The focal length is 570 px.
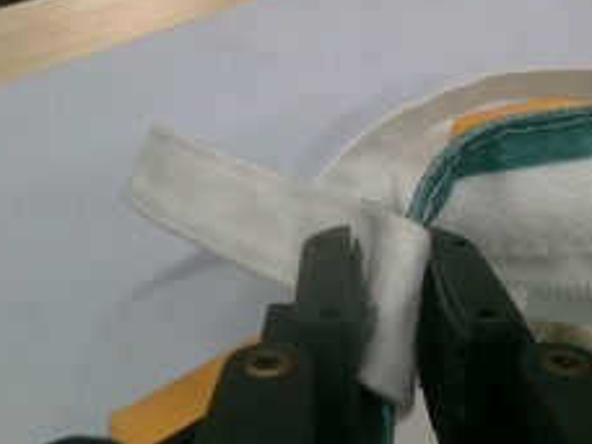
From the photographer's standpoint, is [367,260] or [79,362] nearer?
[367,260]

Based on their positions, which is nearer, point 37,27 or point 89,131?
point 89,131

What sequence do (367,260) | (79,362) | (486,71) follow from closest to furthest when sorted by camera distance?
(367,260) < (79,362) < (486,71)

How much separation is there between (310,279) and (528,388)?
0.04 m

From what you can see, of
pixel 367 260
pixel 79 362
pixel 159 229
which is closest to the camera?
pixel 367 260

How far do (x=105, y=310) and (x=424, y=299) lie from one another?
6.97 inches

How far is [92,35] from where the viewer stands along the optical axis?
33.1 centimetres

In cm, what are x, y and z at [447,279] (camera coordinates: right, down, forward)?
(2.4, 0.9, 8.7)

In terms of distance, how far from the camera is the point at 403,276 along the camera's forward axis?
0.10m

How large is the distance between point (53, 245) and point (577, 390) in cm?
23.2

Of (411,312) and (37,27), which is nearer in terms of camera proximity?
(411,312)

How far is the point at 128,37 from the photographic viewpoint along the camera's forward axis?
1.084 ft

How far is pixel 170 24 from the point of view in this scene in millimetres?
340

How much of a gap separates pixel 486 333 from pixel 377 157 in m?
0.19

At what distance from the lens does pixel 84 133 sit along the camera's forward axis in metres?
0.28

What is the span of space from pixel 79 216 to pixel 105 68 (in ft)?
0.29

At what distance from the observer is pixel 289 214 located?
137 millimetres

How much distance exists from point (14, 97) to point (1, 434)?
0.16 metres

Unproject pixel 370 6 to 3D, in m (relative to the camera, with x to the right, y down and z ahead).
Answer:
(0.046, -0.133, 0.350)

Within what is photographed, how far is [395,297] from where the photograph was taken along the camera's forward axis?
9.5cm

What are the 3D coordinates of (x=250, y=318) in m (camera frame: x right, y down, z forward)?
(-0.019, 0.041, 0.243)

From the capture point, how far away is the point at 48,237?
25.1 cm

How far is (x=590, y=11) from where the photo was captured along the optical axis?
1.243 feet
